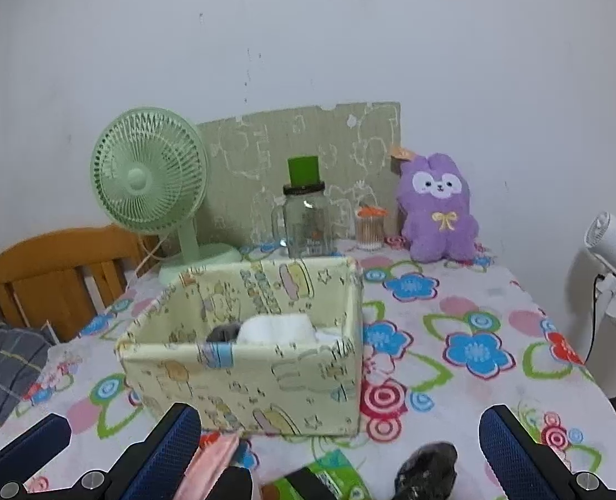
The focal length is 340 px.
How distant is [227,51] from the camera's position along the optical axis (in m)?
0.61

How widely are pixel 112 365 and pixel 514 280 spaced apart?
59.3 centimetres

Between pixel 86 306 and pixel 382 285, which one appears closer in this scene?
pixel 382 285

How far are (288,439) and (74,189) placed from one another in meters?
0.84

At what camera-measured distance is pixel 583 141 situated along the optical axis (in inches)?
22.20

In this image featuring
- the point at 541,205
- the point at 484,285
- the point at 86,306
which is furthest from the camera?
the point at 86,306

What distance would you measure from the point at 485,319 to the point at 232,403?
12.29 inches

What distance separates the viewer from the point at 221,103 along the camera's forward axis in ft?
2.14

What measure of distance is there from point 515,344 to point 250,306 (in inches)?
11.91

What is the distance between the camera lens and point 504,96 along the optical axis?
571mm

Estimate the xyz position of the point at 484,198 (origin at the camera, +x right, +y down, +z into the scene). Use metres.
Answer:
(0.365, -0.122, 0.650)

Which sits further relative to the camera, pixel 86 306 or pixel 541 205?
pixel 86 306

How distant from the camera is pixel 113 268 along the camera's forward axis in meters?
0.78

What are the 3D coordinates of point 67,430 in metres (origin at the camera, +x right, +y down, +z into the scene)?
(-0.126, 0.083, 0.124)

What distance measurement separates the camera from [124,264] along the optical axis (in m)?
0.79

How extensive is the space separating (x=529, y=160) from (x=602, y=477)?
2.108ft

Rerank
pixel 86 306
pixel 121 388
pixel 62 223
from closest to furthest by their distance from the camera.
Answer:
pixel 121 388 < pixel 62 223 < pixel 86 306

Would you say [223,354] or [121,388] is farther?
[121,388]

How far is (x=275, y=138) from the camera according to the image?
66.8 centimetres

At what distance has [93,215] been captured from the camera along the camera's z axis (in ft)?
2.50

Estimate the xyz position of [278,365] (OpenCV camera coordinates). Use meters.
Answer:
(-0.020, 0.076, 0.218)

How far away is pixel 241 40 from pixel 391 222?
1.633 feet

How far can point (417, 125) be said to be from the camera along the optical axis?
62.3 centimetres
